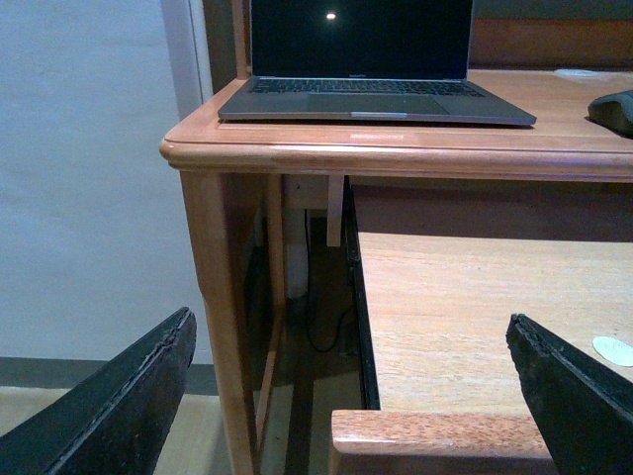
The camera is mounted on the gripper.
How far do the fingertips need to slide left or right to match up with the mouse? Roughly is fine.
right: 270 mm
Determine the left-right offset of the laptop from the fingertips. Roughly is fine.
right: 43 mm
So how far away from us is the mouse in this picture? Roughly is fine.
366 mm
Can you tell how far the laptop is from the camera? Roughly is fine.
440 mm
